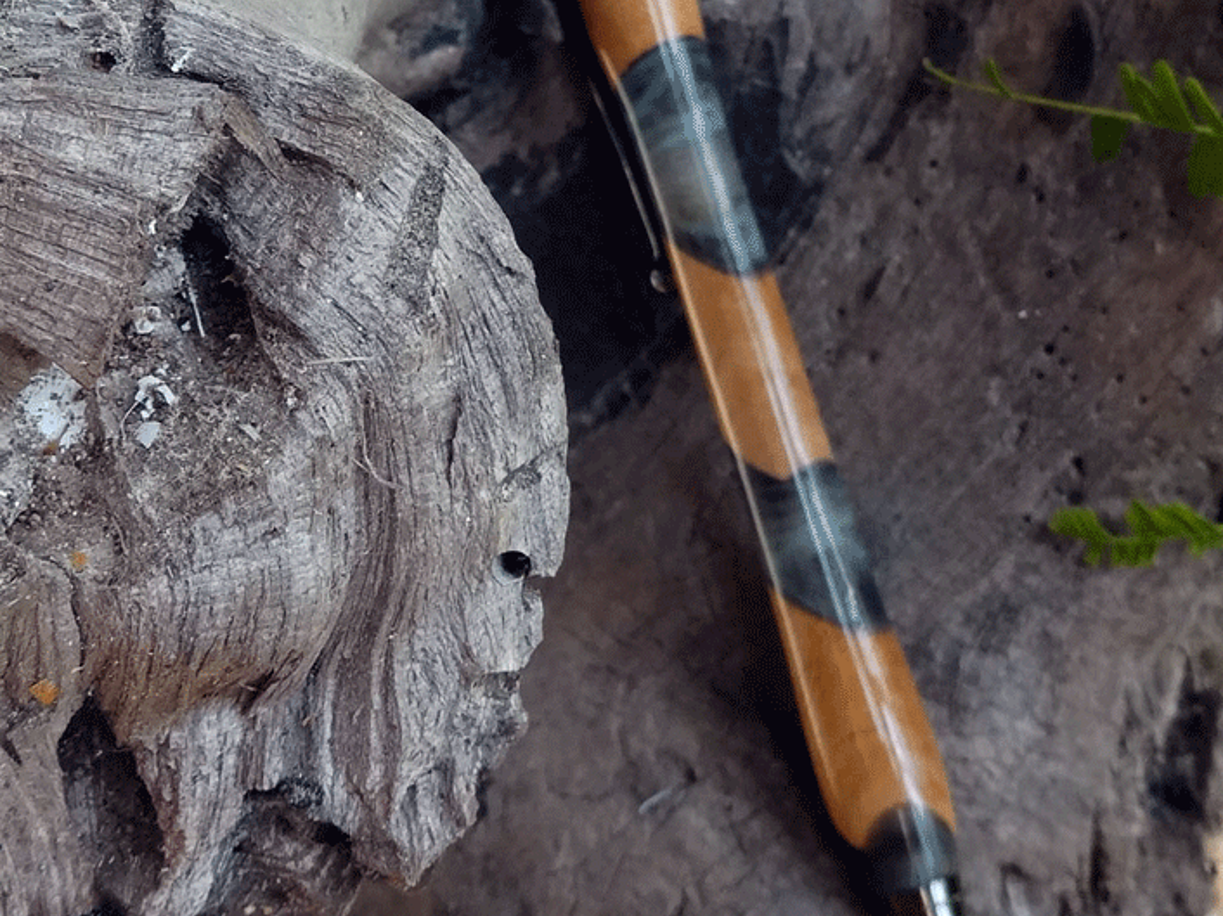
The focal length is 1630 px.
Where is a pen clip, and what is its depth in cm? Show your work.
Pixel: (633, 177)
Endpoints: (596, 66), (669, 291)
Size in the image = √((669 - 596)² + (291 - 66)²) = 237 px
Physical size ≈ 2.6 cm
Depth = focal length · physical size / size in the image = 1630 · 2.6 / 237 = 17.9 cm
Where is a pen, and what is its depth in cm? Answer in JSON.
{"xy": [783, 449], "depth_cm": 17.8}
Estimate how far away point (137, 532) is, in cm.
12.5
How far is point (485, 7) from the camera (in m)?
0.176
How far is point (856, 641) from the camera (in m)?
0.177
